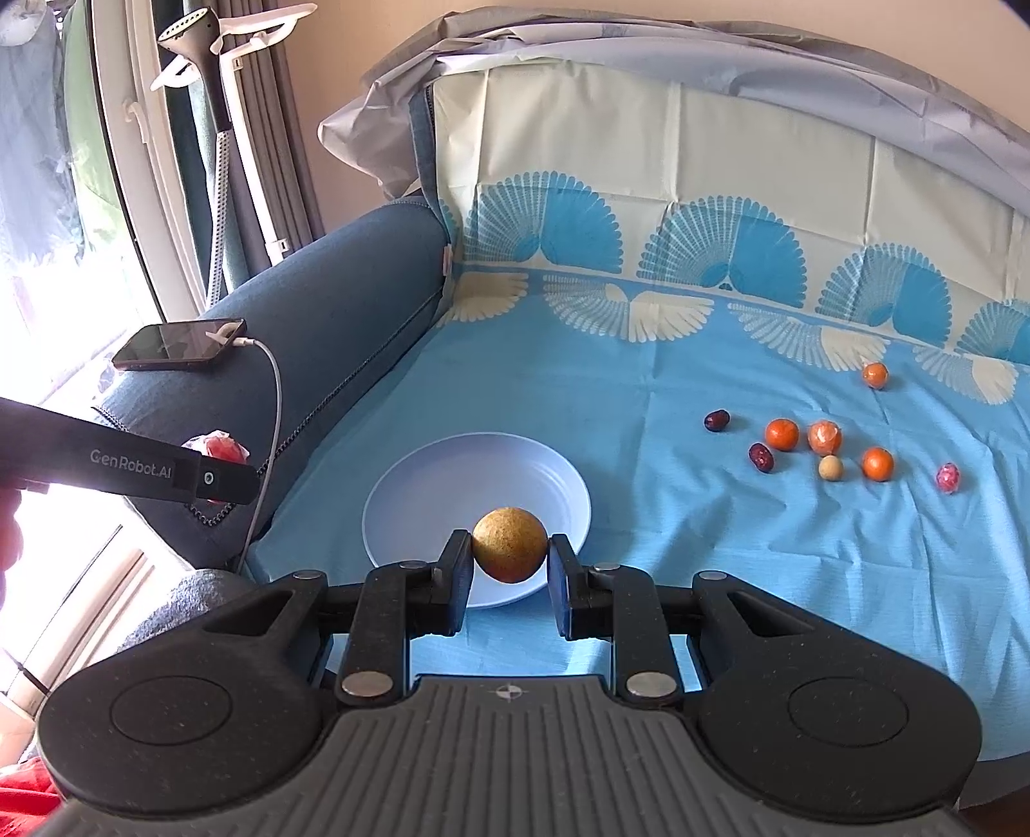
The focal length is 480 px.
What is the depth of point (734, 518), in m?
0.402
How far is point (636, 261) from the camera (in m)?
0.710
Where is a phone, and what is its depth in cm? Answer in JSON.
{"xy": [166, 344], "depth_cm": 40.5}
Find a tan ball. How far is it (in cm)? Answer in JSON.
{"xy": [509, 539], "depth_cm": 13.2}
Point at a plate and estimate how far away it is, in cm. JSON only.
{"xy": [452, 481], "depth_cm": 46.1}
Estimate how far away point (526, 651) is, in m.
0.330
